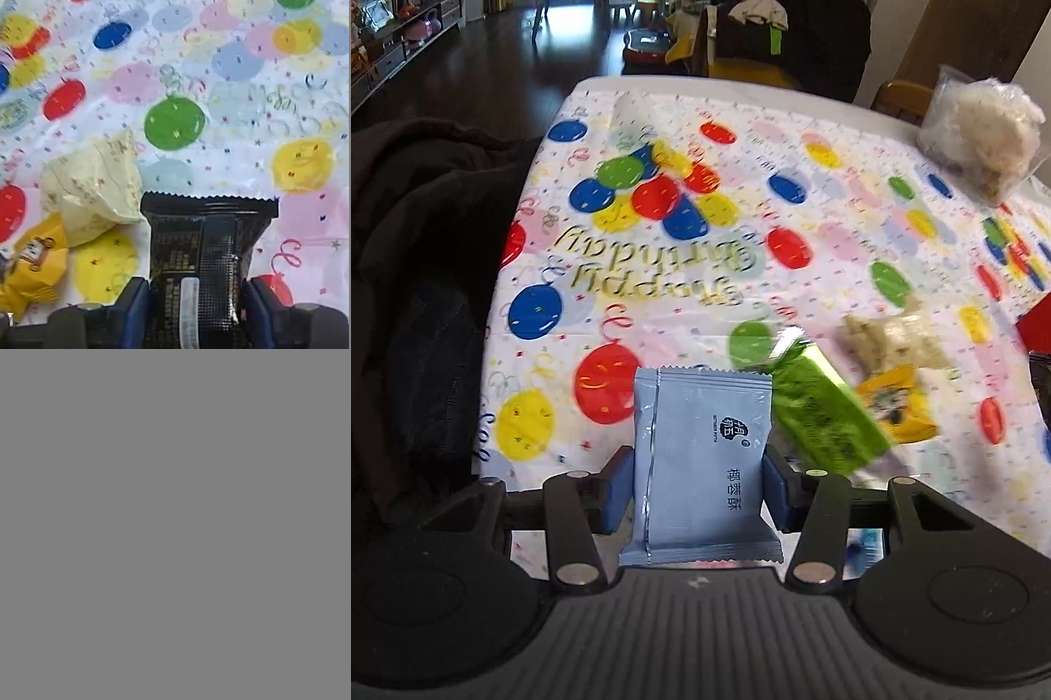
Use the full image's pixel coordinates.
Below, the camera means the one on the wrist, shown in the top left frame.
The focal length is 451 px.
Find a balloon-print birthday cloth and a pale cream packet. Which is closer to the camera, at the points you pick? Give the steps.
Balloon-print birthday cloth: pixel (238, 62), depth ≈ 35.6 cm
Pale cream packet: pixel (94, 188), depth ≈ 24.7 cm
Comparison: 24.7 < 35.6
Closer to the camera: pale cream packet
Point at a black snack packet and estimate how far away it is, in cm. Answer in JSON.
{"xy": [202, 273], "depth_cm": 13.6}
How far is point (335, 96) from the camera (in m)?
0.320
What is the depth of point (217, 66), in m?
0.357
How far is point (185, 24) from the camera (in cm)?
39.8
